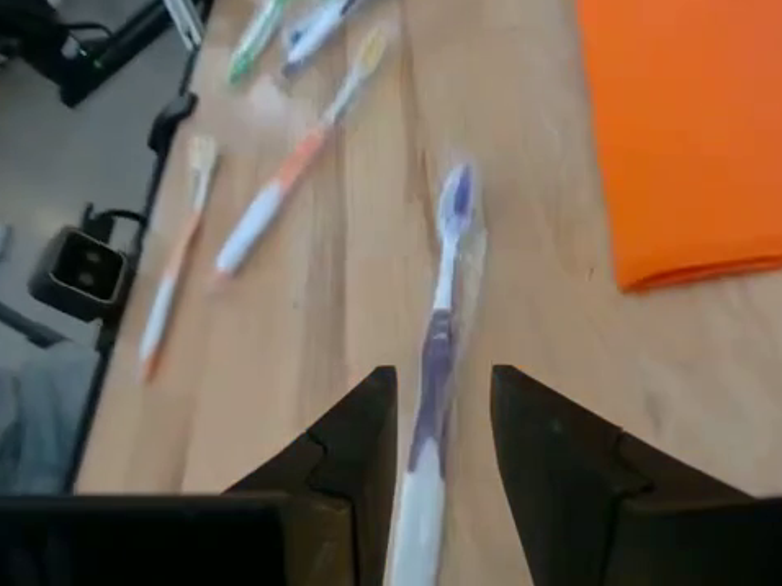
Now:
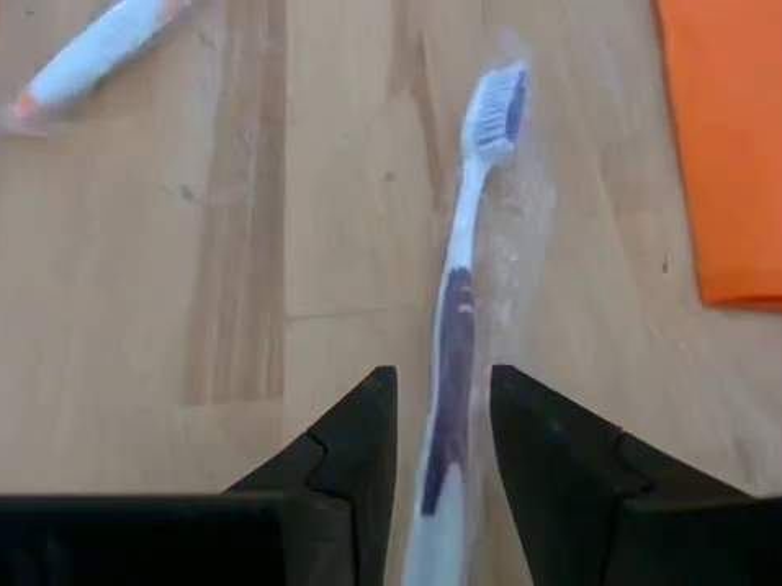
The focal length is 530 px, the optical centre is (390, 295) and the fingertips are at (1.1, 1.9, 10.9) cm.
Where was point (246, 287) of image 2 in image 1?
[327, 355]
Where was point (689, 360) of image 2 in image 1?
[610, 338]
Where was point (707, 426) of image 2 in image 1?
[624, 387]
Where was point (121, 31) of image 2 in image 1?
[259, 214]
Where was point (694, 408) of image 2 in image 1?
[614, 375]
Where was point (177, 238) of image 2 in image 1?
[291, 333]
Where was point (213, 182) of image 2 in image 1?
[309, 294]
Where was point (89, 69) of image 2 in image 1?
[244, 243]
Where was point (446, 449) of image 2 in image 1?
[426, 425]
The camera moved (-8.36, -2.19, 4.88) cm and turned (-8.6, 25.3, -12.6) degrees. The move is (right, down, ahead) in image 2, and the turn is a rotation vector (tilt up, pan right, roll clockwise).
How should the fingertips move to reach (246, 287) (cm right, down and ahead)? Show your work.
Same point in image 1: (327, 355)
Lens distortion: small
With the camera's turn undone = (327, 355) rotated by (8.6, -25.3, 12.6) degrees = (55, 231)
Disparity in x = 55 - 246 = -191 px
Pixels from centre = 55 - 390 = -335 px
Depth = (focal length × move right - pixels from centre × move ahead) / disparity = (530 × (-8.36) - (-335) × 4.88) / (-191) = (-4430.8 - (-1634.8)) / (-191) = -2796 / (-191) = 14.6 cm
Right of the camera = (x - centre x) × depth / focal length = (246 - 390) × 14.6 / 530 = -4.0 cm
Down from the camera = (y - centre y) × depth / focal length = (287 - 295) × 14.6 / 530 = -0.2 cm
From the fingertips = (right, down, depth) - fingertips = (-4.0, -0.2, 14.6) - (1.1, 1.9, 10.9) = (-5.1, -2.1, 3.7) cm
If I closed now, would that point be between the fingertips? no
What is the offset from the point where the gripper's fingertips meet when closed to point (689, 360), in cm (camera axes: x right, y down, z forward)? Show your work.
Same point in image 1: (610, 338)
Lens distortion: small
With the camera's turn undone = (610, 338) rotated by (8.6, -25.3, 12.6) degrees = (361, 276)
Disparity in x = 361 - 689 = -328 px
Pixels from centre = 361 - 390 = -29 px
Depth = (focal length × move right - pixels from centre × move ahead) / disparity = (530 × (-8.36) - (-29) × 4.88) / (-328) = (-4430.8 - (-141.52)) / (-328) = -4289.28 / (-328) = 13.1 cm
Right of the camera = (x - centre x) × depth / focal length = (689 - 390) × 13.1 / 530 = 7.4 cm
Down from the camera = (y - centre y) × depth / focal length = (360 - 295) × 13.1 / 530 = 1.6 cm
From the fingertips = (right, down, depth) - fingertips = (7.4, 1.6, 13.1) - (1.1, 1.9, 10.9) = (6.3, -0.3, 2.2) cm
If I closed now, would that point be between the fingertips? no
